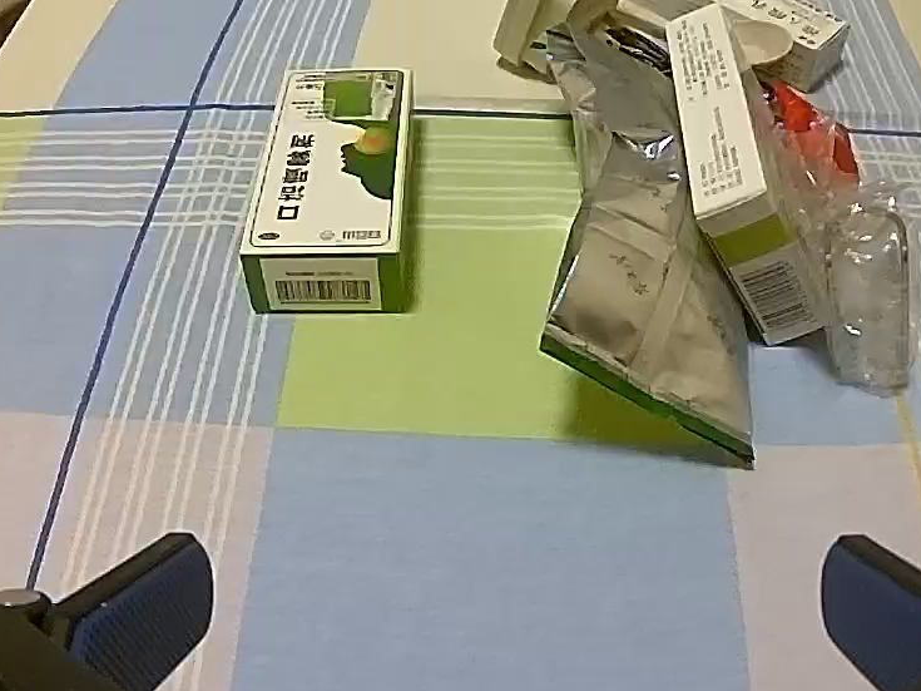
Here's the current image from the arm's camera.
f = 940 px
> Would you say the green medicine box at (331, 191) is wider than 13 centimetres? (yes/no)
No
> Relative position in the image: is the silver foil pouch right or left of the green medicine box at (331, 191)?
Right
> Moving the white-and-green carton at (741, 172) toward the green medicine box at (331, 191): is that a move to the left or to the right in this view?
Left
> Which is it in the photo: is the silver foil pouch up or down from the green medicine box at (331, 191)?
Down
